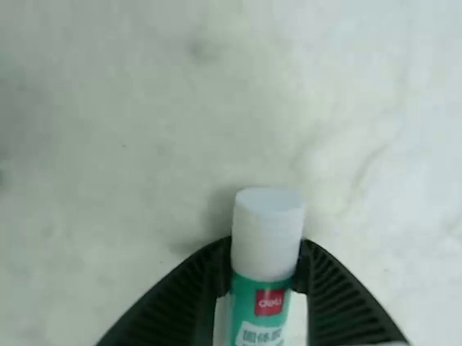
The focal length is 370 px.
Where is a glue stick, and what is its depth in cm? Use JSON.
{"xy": [264, 245], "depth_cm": 11.0}
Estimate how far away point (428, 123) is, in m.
0.121
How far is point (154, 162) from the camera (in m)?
0.123
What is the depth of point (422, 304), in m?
0.145
